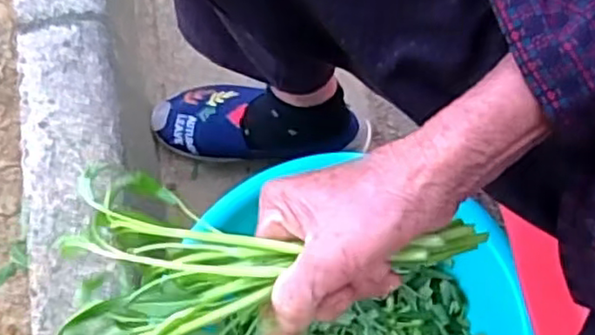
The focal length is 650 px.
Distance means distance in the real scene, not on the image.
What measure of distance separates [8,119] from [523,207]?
0.568 meters

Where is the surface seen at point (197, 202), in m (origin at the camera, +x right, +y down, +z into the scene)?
(-0.109, 0.039, 0.740)

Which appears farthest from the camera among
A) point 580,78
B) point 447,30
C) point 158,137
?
point 158,137

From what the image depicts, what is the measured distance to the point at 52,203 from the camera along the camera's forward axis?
2.061 feet

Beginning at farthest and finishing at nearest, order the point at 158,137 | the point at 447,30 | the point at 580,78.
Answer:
the point at 158,137
the point at 447,30
the point at 580,78

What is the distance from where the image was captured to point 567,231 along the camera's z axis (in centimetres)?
35.7

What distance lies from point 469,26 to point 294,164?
1.002 ft

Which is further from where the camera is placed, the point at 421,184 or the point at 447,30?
the point at 447,30

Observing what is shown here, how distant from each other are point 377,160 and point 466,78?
9.2cm

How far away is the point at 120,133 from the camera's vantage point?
2.138ft

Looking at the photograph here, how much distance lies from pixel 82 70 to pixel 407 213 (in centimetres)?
46.5

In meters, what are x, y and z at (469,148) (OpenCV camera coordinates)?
(0.078, -0.009, 0.290)

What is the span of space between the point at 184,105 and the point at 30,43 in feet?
0.533

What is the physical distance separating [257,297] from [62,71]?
42.8cm

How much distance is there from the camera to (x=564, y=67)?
280 millimetres

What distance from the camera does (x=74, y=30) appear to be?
673 millimetres

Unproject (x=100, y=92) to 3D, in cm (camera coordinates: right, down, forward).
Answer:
(-18.8, -7.2, 65.4)

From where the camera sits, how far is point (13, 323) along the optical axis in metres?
0.673

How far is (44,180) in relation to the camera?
2.080 feet

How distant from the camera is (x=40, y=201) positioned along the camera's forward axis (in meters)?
0.629

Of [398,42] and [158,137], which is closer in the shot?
[398,42]

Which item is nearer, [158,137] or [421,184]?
[421,184]

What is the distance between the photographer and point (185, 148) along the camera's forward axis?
0.734 metres
